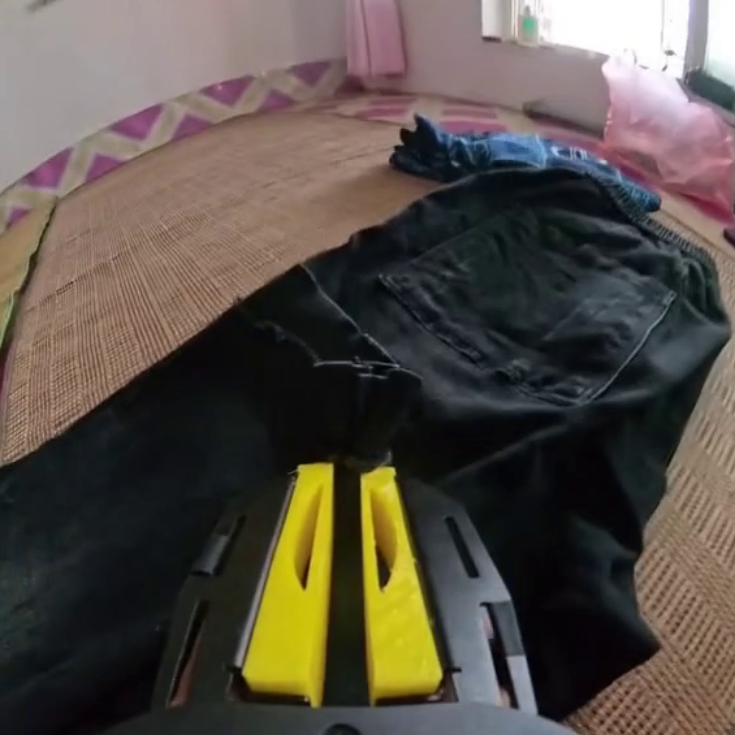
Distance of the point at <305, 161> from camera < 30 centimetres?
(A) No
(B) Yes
A
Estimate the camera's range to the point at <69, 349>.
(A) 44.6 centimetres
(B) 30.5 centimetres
B
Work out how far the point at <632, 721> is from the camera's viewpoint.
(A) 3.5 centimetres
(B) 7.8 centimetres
B
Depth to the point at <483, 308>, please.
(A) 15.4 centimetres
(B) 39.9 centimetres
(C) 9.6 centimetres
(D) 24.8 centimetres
D
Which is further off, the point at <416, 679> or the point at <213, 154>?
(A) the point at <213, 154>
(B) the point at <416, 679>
A
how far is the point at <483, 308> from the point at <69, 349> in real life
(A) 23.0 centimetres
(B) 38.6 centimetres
B
